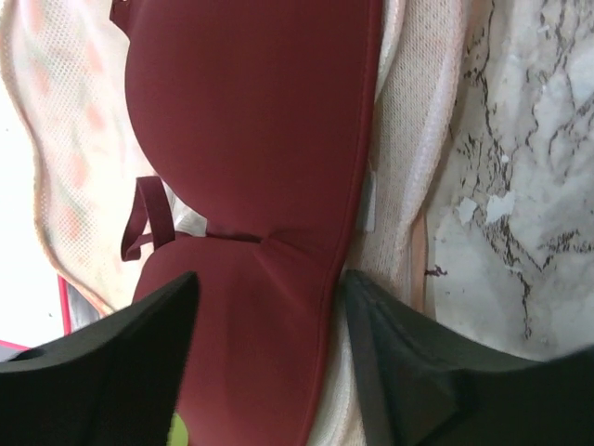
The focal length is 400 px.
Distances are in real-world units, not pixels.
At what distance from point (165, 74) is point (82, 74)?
18.6 centimetres

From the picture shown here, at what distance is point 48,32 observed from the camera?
0.949ft

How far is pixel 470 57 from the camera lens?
0.13 m

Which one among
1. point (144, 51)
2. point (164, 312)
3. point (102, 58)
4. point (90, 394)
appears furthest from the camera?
point (102, 58)

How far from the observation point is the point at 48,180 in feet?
1.11

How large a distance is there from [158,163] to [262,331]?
0.08 m

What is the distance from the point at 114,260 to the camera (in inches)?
13.69

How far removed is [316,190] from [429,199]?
4.1 centimetres

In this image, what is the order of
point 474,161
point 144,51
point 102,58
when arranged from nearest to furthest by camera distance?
point 474,161 → point 144,51 → point 102,58

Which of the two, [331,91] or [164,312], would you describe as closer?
[164,312]

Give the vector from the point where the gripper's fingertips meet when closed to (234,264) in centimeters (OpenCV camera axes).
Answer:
(-1.6, -0.3, 1.9)

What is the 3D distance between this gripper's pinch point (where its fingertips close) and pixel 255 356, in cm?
4.0

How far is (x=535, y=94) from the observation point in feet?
0.38

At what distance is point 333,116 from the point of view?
0.13 meters

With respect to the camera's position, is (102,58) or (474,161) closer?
(474,161)

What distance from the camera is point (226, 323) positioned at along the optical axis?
0.17 meters

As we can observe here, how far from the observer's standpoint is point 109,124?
1.004 feet

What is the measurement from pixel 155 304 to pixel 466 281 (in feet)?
0.34

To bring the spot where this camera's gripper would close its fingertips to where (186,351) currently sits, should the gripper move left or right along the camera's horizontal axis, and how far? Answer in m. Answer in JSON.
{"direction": "left", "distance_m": 0.026}

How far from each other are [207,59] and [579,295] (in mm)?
142

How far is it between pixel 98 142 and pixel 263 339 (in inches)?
9.27

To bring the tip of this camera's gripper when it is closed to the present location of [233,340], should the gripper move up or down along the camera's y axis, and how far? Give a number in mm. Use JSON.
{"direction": "down", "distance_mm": 30}

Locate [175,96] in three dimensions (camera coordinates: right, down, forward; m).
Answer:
(-0.046, -0.049, 0.154)

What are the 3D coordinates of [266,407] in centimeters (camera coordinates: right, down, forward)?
(-1.3, 7.9, 17.0)

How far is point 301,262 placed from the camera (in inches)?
5.89

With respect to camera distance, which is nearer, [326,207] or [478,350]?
[478,350]

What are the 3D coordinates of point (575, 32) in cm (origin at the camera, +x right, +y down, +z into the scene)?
(7.4, -5.0, 10.7)
